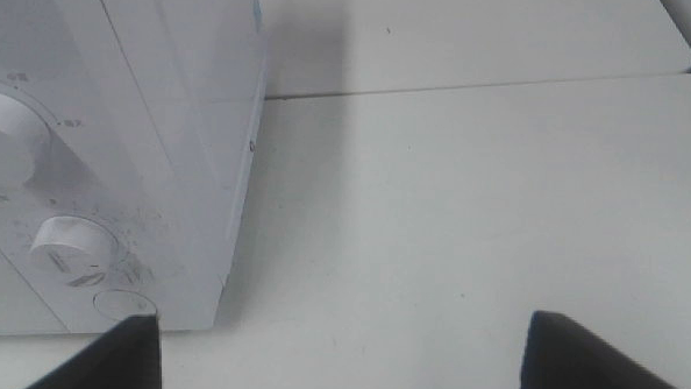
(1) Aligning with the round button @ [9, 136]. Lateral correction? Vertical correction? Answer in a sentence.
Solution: For the TCP to aim directly at the round button @ [9, 136], the required in-plane correction is 125 millimeters left and 16 millimeters up.
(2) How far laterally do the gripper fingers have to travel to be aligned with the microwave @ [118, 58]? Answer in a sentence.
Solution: For the fingers to line up with the microwave @ [118, 58], the hand should shift 91 millimeters left.
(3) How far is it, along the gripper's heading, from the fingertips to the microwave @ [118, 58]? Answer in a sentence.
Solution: The gripper's remaining advance to be level with the microwave @ [118, 58] is 150 millimeters.
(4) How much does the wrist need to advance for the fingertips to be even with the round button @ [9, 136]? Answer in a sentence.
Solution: The fingertips would come level with the round button @ [9, 136] after a forward move of 120 millimeters.
